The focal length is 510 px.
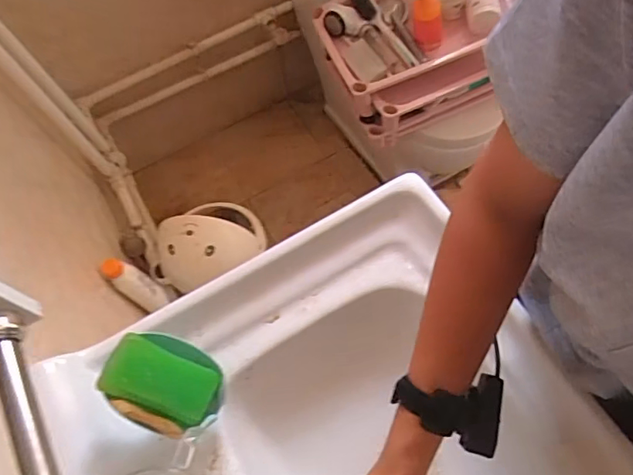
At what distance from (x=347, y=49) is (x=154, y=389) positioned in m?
0.862

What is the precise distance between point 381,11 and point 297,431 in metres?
0.872

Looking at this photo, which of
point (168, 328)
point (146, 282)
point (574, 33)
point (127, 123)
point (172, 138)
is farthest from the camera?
point (172, 138)

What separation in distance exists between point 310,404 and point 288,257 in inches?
7.09

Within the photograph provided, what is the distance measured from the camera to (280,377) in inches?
23.57

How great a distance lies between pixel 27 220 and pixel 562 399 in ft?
2.475

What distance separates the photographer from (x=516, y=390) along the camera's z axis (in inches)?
20.66

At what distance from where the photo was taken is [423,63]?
3.363 ft

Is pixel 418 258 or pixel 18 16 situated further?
pixel 18 16

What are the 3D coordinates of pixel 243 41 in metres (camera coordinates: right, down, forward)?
(-0.200, -0.555, 1.482)

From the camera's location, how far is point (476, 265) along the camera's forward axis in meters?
0.399

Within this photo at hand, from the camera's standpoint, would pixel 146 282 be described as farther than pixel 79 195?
No

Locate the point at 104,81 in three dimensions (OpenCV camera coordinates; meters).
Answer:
(-0.546, -0.407, 1.414)

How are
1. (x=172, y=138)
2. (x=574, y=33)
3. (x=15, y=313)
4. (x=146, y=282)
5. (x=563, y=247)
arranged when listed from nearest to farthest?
(x=574, y=33), (x=563, y=247), (x=15, y=313), (x=146, y=282), (x=172, y=138)

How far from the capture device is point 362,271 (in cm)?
60.7

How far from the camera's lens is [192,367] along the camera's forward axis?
1.689 feet

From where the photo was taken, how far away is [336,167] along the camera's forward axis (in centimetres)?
170.1

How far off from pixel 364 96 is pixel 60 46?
0.780 metres

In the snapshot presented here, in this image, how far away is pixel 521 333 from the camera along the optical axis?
0.535 m

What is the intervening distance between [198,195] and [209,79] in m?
0.364

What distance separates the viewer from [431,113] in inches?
43.78

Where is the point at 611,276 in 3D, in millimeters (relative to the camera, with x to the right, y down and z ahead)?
(173, 23, 280)

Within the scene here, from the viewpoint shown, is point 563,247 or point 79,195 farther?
point 79,195
